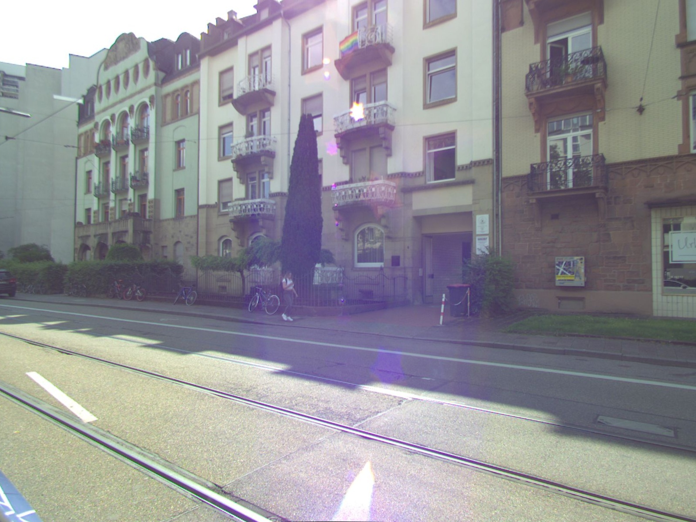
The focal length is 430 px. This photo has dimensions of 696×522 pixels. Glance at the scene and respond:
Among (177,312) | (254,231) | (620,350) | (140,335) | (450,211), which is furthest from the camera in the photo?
(254,231)

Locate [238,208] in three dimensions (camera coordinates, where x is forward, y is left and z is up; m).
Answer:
(25.92, 6.60, 3.11)

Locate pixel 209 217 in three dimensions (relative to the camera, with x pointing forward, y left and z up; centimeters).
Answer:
(2836, 914, 280)

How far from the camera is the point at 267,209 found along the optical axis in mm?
24010

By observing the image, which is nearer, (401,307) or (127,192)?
(401,307)

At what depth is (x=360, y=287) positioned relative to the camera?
20513 millimetres

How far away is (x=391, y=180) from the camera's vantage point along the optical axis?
65.1 feet

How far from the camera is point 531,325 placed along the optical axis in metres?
11.5

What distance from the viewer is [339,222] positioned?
20.8 metres

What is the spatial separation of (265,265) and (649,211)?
14647mm

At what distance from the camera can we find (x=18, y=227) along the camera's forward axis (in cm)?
5367

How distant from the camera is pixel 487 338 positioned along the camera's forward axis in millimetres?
10574

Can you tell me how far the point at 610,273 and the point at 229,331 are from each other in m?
12.7

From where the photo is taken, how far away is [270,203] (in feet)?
78.9

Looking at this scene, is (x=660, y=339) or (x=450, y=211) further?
(x=450, y=211)

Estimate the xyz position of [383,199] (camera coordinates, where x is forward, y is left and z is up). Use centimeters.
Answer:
(1929, -156, 264)

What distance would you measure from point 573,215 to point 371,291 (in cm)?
876

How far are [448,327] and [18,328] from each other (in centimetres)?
1192

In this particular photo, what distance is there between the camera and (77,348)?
852 centimetres

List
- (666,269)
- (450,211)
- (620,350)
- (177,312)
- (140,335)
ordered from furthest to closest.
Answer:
1. (450,211)
2. (177,312)
3. (666,269)
4. (140,335)
5. (620,350)

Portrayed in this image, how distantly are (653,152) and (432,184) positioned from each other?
7837 mm

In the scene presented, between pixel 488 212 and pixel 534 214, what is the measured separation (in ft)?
5.47
